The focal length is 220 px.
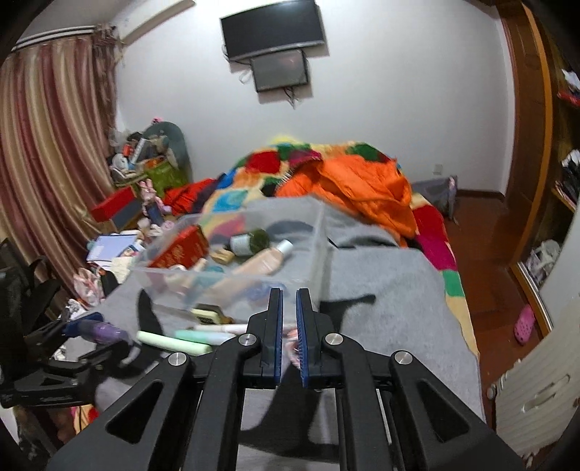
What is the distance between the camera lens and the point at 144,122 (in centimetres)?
165.4

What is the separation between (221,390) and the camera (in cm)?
5.2

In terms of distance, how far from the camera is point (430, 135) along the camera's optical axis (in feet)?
4.603

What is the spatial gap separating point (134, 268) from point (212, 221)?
6.33 inches

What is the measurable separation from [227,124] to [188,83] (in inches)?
21.89

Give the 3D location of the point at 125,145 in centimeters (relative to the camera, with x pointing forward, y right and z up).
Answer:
(159.5, -152.6, 90.5)

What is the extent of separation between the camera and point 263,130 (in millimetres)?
1659

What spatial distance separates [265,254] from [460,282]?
491 mm

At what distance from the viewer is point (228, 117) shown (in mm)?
1610

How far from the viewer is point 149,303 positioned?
0.969ft

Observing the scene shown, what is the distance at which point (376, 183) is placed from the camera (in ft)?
1.796

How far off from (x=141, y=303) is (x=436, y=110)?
6.788 feet

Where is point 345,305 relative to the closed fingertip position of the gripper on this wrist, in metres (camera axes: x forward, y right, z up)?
(0.111, 0.066, -0.037)

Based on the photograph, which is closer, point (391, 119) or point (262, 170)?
point (262, 170)

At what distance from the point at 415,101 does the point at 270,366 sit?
1927 mm

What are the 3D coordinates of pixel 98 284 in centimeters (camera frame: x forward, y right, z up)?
(66.6, -76.5, -17.9)

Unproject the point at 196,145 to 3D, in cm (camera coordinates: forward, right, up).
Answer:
(178.8, -80.7, 85.8)

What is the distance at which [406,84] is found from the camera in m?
1.201

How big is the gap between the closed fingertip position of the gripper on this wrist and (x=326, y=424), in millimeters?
122

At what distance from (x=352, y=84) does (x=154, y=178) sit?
1693 mm

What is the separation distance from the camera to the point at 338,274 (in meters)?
0.288

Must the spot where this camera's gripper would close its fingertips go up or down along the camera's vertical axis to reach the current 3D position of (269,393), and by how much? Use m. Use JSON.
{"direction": "down", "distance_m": 0.102}

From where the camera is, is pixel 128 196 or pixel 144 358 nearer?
pixel 144 358

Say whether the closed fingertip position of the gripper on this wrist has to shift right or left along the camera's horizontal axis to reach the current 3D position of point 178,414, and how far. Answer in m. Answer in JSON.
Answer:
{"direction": "left", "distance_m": 0.033}

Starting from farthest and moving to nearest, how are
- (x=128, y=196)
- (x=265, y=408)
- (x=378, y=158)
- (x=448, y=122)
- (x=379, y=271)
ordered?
(x=448, y=122)
(x=128, y=196)
(x=378, y=158)
(x=379, y=271)
(x=265, y=408)

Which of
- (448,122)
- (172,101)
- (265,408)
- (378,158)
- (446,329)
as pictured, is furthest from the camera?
(172,101)

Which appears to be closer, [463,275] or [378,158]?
[378,158]
